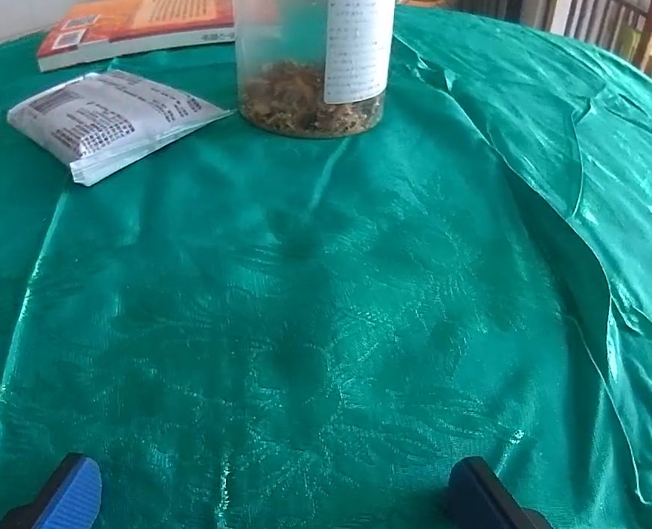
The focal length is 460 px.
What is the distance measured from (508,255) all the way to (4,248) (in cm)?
20.7

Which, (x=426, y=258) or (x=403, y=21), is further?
(x=403, y=21)

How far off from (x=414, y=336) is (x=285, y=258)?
0.053 metres

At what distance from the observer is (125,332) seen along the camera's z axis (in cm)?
13.4

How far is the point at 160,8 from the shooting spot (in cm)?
35.6

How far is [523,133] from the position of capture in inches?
10.13

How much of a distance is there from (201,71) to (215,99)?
0.177 feet

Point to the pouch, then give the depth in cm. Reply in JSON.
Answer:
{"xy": [112, 122], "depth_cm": 19.7}

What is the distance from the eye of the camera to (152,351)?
0.130 m

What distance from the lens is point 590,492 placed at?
0.105 meters

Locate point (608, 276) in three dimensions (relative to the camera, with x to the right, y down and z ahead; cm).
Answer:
(12.4, 0.0, 17.4)

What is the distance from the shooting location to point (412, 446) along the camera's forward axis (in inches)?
4.53

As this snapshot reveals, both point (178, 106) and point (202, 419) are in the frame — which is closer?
point (202, 419)

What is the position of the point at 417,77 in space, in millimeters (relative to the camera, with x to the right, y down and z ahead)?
(65, -131, 298)

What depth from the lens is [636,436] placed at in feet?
0.391

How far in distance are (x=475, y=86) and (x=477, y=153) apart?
112 millimetres

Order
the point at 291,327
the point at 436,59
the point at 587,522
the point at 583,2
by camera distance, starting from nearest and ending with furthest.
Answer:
the point at 587,522, the point at 291,327, the point at 436,59, the point at 583,2

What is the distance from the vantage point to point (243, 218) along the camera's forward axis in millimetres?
177

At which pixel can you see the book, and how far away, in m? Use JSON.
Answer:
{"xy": [134, 25], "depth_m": 0.322}

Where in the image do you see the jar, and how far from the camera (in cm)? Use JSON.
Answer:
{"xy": [313, 14], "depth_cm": 18.5}
